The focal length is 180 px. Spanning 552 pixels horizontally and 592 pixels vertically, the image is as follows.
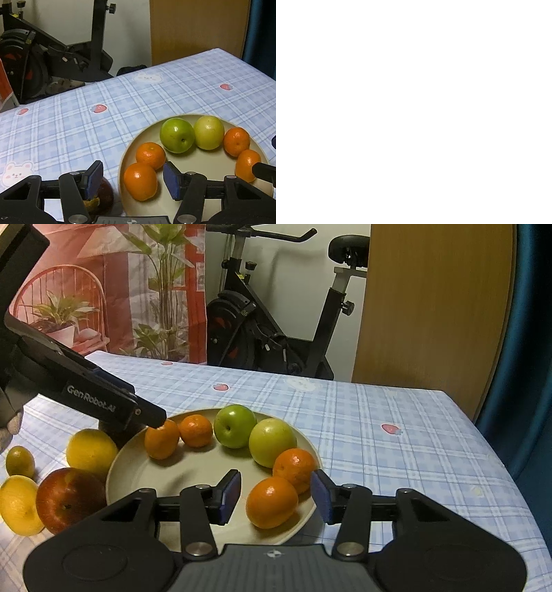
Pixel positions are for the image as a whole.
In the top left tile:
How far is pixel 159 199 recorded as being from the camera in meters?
0.201

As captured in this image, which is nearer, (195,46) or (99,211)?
(99,211)

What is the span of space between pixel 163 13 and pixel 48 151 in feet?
1.569

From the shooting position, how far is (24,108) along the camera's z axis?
36.4cm

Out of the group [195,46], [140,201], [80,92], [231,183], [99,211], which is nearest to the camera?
[231,183]

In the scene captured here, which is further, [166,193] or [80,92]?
[80,92]

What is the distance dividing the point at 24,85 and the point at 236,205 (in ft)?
4.339

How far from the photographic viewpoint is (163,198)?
0.663ft

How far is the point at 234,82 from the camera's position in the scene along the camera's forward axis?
38.6 centimetres

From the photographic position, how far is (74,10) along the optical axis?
3.447ft

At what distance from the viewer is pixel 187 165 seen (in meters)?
0.234

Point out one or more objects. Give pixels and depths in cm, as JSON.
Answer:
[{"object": "dark fruit", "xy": [106, 195], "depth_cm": 17.1}, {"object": "beige plate", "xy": [197, 159], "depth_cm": 23.8}]

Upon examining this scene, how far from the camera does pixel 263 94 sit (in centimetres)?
34.8

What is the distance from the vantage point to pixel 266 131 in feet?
0.880

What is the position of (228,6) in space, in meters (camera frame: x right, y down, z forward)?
(0.277, -0.328, 0.457)

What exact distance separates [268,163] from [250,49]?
490 mm

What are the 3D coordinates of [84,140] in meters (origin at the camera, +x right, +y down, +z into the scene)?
(-0.084, 0.045, 0.283)

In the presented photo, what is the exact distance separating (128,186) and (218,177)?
0.383 feet
